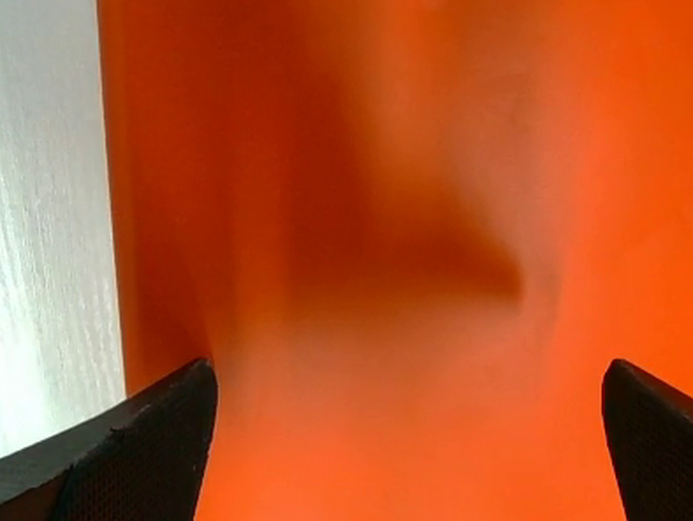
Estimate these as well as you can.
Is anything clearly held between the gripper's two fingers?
No, the fingers are apart and no object is clearly gripped between them, though an orange surface fills the view behind them.
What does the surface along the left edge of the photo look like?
It is a pale, silvery-grey surface with a faint streaky texture and some bright shine.
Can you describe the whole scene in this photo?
A smooth, bright orange surface fills most of the view, with blurry darker shadows across it. A strip of pale, silvery-grey surface runs down the left side. Two dark gripper fingers poke in at the lower left and lower right.
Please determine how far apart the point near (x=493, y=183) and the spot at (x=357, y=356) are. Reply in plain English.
It's about 2.0 inches.
